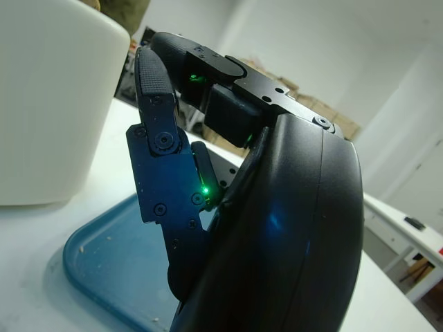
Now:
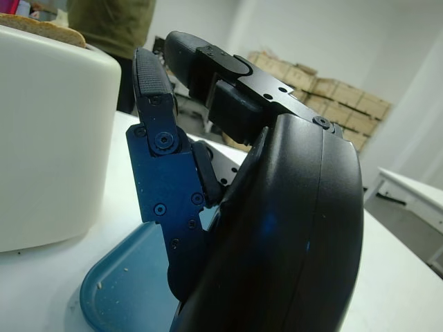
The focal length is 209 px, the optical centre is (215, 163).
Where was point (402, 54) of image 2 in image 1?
[375, 83]
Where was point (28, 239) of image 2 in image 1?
[10, 195]
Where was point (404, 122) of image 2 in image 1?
[370, 144]
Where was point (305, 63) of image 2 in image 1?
[289, 78]
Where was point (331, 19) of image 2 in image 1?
[317, 40]
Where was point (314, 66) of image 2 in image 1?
[297, 81]
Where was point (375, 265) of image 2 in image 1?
hidden
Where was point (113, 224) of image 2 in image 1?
[96, 196]
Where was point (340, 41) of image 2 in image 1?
[323, 62]
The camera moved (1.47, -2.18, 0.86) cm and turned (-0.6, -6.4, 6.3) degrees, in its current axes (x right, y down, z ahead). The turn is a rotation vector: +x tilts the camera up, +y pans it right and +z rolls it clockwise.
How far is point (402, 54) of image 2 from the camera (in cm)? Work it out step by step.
Match in image 1: (375, 83)
Lens distortion: too large to triangulate
Depth ≈ 287.3 cm
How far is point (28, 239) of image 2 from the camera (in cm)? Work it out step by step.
Match in image 1: (10, 195)
Lens distortion: too large to triangulate
Depth ≈ 16.4 cm
